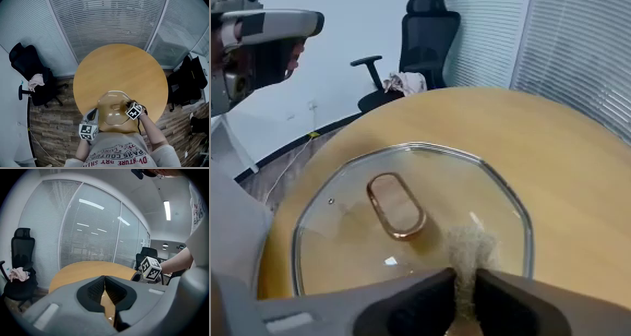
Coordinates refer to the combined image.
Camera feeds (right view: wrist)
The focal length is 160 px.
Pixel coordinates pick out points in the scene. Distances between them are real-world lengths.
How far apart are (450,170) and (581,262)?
0.234 m

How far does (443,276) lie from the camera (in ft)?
0.296

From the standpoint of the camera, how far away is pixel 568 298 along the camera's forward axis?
3.7 cm

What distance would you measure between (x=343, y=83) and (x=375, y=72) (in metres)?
0.650

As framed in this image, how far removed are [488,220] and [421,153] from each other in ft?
0.533

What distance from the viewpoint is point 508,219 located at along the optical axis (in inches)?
7.30

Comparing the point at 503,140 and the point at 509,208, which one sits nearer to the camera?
the point at 509,208

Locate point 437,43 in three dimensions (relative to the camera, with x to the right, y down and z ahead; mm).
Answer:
(67, -881, 1043)

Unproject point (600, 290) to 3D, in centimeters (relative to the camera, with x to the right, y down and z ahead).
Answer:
(21.4, 15.3, 9.0)

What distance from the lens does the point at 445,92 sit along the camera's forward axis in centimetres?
50.2

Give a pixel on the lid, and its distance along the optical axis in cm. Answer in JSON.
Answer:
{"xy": [352, 227], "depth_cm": 20.4}

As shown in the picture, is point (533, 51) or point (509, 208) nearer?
point (509, 208)

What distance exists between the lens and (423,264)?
0.163m

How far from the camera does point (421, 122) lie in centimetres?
37.0

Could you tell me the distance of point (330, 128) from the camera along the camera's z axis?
187.1cm

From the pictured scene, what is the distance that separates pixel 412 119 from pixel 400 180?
0.258m

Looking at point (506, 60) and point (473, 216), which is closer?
point (473, 216)

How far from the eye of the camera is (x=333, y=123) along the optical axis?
1.864m
